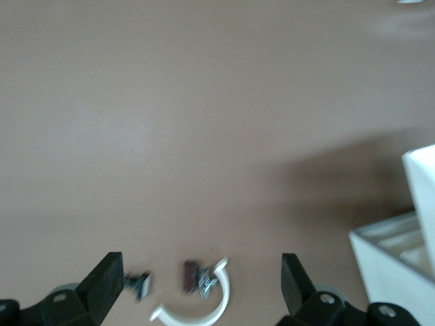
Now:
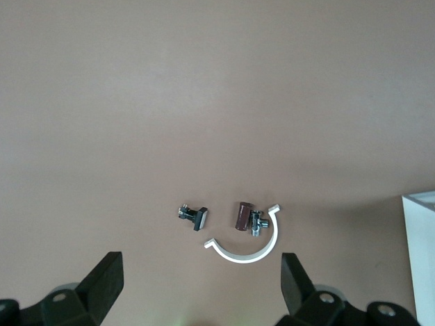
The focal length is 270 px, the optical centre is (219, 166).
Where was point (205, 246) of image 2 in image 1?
[151, 317]
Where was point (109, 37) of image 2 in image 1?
[24, 101]
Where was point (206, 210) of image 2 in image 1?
[150, 273]
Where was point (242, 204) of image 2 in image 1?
[187, 263]
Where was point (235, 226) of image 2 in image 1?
[182, 290]
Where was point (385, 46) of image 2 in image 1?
[306, 86]
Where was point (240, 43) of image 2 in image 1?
[163, 95]
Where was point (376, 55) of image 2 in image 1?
[300, 95]
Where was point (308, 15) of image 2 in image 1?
[228, 63]
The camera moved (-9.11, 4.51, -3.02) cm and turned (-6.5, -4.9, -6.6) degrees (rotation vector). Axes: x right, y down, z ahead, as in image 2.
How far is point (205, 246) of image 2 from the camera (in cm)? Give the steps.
In image 1: (151, 317)
Lens distortion: small
Corrected for the turn = (151, 317) rotated by (6.5, 4.9, 6.6) degrees = (164, 270)
Disparity in x = 164 - 205 = -41 px
Pixels from centre = 164 - 219 = -55 px
Depth = (focal length * move right - pixels from centre * move ahead) / disparity = (270 * (-9.11) - (-55) * (-3.02)) / (-41) = (-2459.7 - 166.1) / (-41) = -2625.8 / (-41) = 64.0 cm
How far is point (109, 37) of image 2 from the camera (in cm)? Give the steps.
In image 1: (24, 101)
Lens distortion: small
Corrected for the turn = (24, 101) rotated by (6.5, 4.9, 6.6) degrees = (61, 52)
Disparity in x = 61 - 109 = -48 px
Pixels from centre = 61 - 219 = -158 px
Depth = (focal length * move right - pixels from centre * move ahead) / disparity = (270 * (-9.11) - (-158) * (-3.02)) / (-48) = (-2459.7 - 477.16) / (-48) = -2936.86 / (-48) = 61.2 cm
